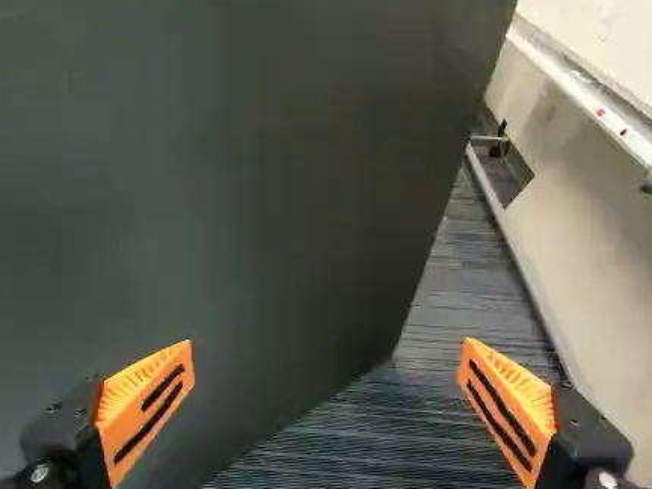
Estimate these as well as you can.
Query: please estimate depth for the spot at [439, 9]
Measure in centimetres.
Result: 47.2 cm.
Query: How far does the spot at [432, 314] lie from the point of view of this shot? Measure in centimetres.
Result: 126.5 cm.
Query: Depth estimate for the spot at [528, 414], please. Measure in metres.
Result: 0.121 m.
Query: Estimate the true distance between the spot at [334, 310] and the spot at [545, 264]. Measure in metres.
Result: 0.953 m.
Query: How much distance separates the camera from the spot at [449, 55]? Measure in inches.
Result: 20.8 in.
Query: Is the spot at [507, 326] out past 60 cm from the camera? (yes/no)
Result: Yes.
